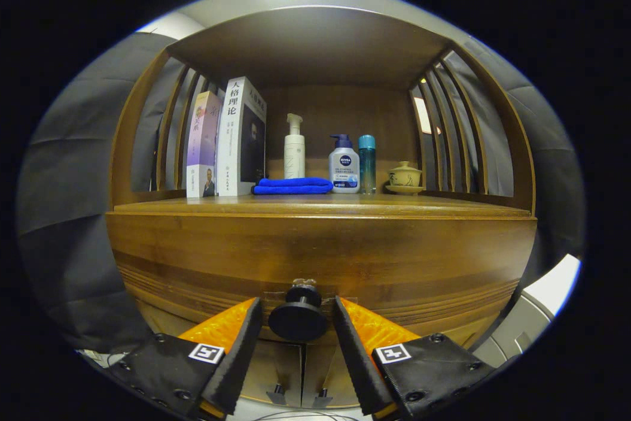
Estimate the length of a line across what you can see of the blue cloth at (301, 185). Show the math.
Actual size: about 13.5 cm
Edges: (253, 187), (332, 185)
Size in pixels = sqrt((332 - 253)^2 + (187 - 185)^2) = 79 px
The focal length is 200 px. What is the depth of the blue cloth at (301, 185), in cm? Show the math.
Depth = focal length * actual size / size in pixels = 200 * 13.5 / 79 = 34.2 cm
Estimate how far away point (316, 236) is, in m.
0.14
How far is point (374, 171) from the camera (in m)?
0.38
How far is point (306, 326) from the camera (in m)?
0.11
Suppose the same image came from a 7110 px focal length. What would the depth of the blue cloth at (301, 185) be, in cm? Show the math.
Depth = focal length * actual size / size in pixels = 7110 * 13.5 / 79 = 1215.0 cm
